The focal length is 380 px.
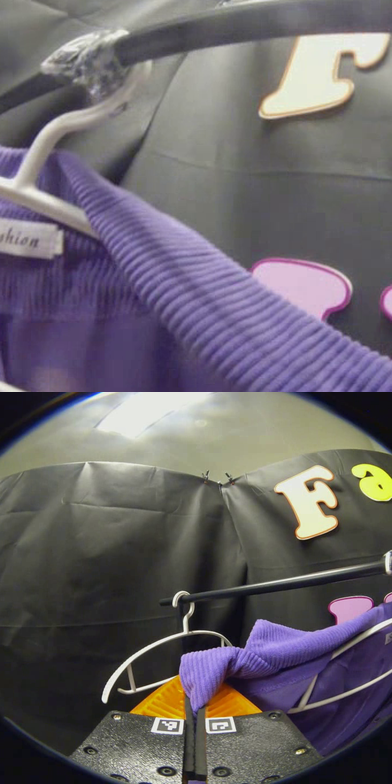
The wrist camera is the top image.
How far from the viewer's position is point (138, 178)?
0.671m

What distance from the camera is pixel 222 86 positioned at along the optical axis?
2.255 feet

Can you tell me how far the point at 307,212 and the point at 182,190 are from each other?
228 mm

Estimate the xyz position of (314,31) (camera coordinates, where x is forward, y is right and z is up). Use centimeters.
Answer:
(10.8, 3.1, 6.3)

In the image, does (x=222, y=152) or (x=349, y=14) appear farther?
(x=222, y=152)

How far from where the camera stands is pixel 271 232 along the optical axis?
0.486 meters

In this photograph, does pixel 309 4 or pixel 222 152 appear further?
pixel 222 152

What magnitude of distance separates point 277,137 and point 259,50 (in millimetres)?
275

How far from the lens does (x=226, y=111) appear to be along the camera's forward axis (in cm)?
64.8

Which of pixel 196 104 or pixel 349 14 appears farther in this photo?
pixel 196 104

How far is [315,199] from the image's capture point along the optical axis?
1.513 feet

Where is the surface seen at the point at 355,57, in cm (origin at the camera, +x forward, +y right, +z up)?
(52.4, 22.4, 26.5)

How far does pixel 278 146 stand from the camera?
54.0 centimetres

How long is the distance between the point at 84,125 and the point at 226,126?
0.487m

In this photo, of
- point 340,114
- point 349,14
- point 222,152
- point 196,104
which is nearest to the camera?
point 349,14

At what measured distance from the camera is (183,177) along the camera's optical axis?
24.53 inches

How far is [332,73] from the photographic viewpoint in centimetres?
53.6

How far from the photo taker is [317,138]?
0.500 m

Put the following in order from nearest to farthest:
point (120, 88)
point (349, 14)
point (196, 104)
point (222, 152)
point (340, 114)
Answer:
point (349, 14), point (120, 88), point (340, 114), point (222, 152), point (196, 104)

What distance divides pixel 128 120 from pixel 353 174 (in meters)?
0.444

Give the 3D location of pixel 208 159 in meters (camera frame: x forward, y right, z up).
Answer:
(0.616, 0.018, 0.067)

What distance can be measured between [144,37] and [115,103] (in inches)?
1.37
